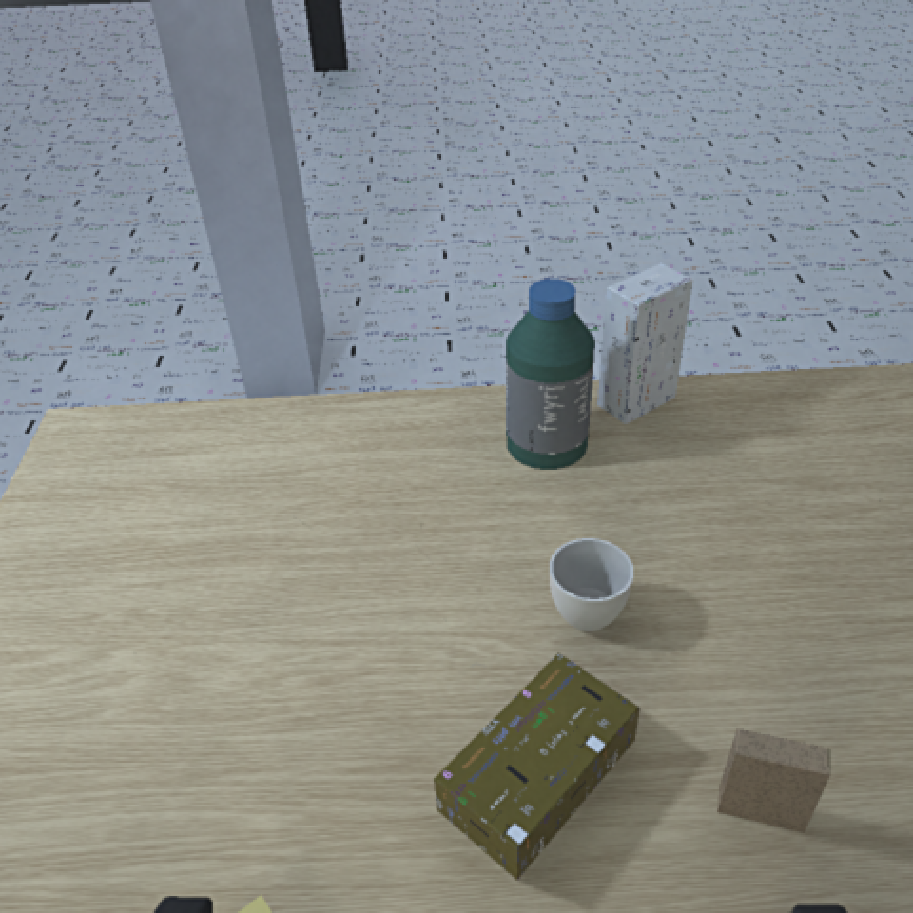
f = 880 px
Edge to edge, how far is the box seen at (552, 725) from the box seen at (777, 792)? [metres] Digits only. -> 0.05
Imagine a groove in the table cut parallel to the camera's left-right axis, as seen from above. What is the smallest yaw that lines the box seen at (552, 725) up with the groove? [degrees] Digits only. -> 47
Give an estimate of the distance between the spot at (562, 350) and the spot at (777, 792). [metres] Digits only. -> 0.28
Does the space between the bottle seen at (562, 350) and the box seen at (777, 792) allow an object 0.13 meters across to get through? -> Yes
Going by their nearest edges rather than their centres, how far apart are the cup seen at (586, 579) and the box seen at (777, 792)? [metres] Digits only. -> 0.10
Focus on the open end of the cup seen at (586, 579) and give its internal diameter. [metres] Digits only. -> 0.04
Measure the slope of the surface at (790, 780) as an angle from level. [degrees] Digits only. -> 90
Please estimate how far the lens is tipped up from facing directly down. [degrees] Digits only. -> 49
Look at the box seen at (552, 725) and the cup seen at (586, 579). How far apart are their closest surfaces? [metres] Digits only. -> 0.03
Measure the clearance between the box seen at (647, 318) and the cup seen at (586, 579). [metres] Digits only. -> 0.16
